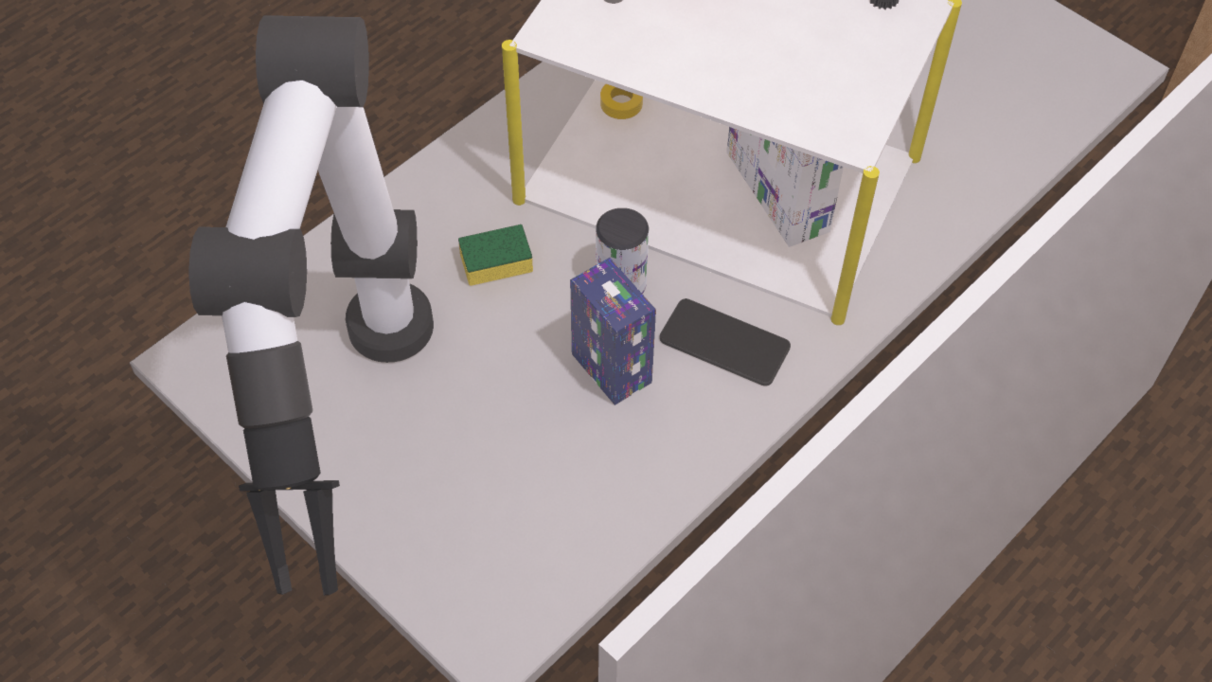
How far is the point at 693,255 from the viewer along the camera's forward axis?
2038mm

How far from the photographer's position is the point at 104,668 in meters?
2.41

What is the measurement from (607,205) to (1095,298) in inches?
25.49

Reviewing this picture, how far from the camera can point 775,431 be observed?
1896 millimetres

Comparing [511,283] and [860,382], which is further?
[860,382]

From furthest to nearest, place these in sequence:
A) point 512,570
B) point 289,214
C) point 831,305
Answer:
point 831,305
point 512,570
point 289,214

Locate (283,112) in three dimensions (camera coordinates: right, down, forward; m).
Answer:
(-0.294, -0.208, 1.411)

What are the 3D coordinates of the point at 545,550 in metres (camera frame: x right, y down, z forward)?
(-0.070, 0.244, 1.804)

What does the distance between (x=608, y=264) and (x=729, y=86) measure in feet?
0.83

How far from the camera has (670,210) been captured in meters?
2.08

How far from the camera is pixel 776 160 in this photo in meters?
1.98

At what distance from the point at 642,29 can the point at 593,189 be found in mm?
291

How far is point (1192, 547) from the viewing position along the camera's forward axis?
2.54m

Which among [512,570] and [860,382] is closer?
[512,570]

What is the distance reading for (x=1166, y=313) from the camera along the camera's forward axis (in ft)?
7.56

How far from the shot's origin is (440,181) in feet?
6.94

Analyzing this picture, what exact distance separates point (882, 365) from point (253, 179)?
61.73 inches

